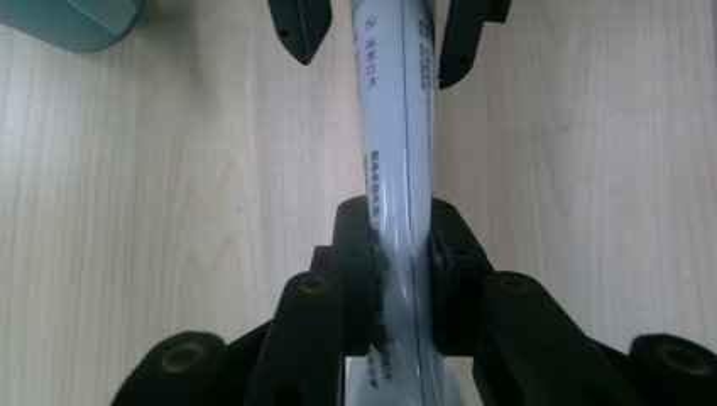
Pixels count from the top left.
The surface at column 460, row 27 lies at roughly 3.5in from the camera.
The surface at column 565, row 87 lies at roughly 7.1in from the camera.
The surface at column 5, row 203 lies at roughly 7.8in from the camera.
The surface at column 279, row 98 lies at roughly 7.5in from the camera.
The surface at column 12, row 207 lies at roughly 7.8in from the camera.
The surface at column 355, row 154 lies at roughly 7.3in from the camera.
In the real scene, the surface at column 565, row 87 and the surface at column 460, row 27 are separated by 4.7in, point to point.
